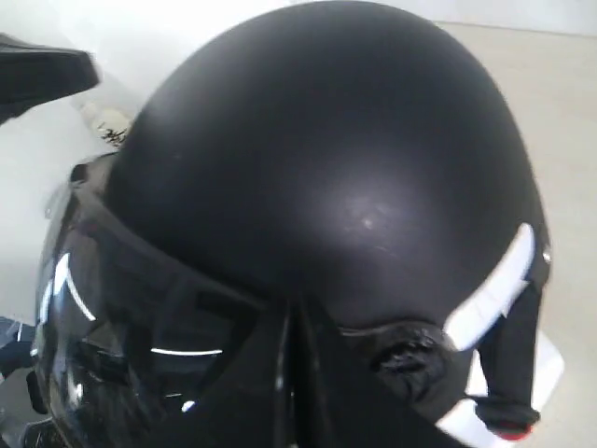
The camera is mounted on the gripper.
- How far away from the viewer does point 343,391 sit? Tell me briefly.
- Approximately 0.075 m.
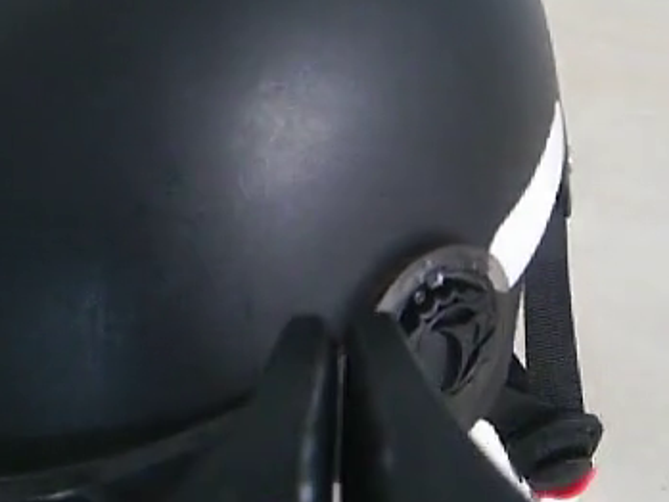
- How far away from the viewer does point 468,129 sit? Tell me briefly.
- Approximately 0.222 m.
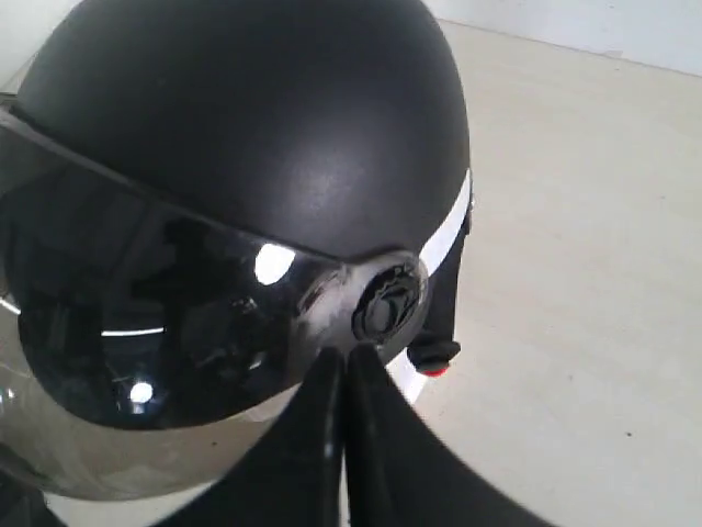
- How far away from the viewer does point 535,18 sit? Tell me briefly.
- Approximately 0.613 m.
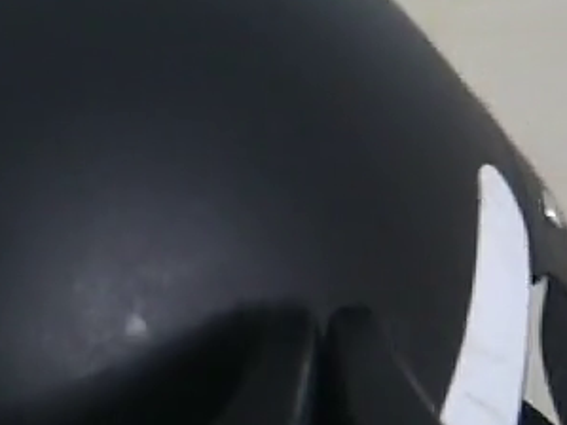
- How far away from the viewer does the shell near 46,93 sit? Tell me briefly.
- Approximately 0.109 m.
